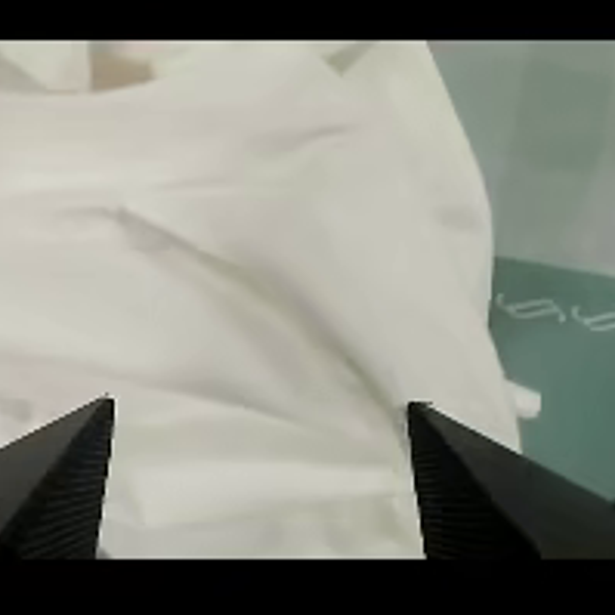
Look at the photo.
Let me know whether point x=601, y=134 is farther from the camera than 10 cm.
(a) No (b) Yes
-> b
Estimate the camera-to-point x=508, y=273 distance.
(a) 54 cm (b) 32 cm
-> b
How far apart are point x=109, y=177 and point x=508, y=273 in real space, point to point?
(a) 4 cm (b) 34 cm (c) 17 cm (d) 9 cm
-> c
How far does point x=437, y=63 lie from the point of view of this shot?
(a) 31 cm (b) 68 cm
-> a
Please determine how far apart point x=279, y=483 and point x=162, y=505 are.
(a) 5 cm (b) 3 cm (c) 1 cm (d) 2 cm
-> a
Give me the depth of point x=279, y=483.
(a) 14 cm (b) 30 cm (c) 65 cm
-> b
